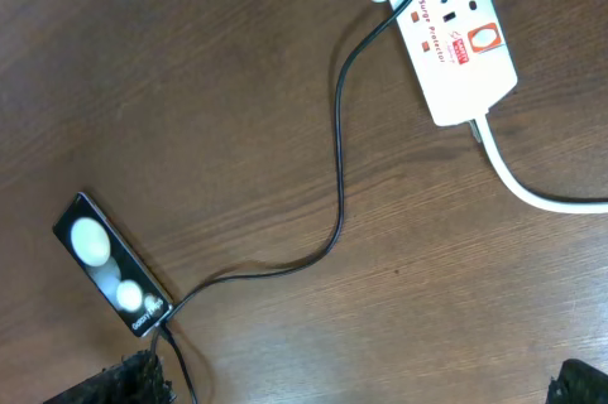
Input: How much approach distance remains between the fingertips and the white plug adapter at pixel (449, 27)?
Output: 10.0 in
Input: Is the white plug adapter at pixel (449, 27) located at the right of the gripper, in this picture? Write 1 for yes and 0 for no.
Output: 1
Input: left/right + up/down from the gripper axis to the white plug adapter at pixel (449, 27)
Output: 2.4 in right; 3.1 in up
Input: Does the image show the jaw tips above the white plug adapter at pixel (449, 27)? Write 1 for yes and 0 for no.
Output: 0
